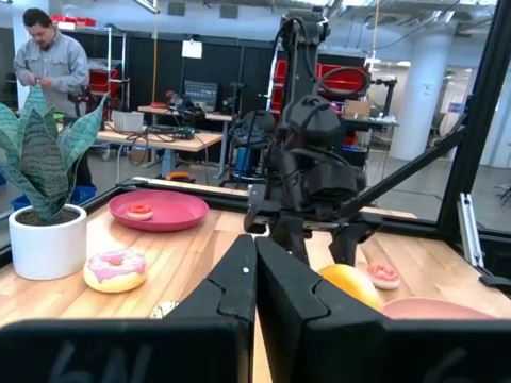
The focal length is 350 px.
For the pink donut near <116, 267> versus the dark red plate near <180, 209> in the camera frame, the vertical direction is down.
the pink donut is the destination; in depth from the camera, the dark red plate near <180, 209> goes closer
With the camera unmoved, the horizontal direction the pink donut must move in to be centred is right.
